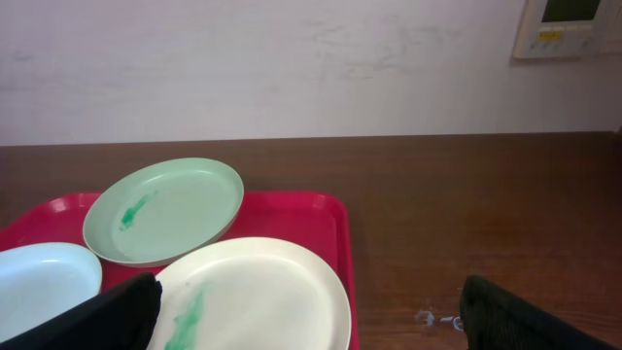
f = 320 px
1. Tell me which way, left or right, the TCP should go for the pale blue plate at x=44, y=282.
Left
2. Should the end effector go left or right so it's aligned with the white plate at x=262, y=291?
Left
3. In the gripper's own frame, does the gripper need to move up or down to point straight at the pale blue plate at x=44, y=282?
Down
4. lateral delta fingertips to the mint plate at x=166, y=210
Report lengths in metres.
0.185m to the left
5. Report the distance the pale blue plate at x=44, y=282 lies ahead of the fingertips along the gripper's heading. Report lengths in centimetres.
16.9cm
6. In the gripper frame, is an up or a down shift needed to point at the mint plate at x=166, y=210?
Down
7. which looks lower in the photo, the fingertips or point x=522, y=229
The fingertips
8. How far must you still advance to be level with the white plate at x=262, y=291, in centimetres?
15.0cm
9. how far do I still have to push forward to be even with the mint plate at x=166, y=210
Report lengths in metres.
0.276m
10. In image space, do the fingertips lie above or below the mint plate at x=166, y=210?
Below
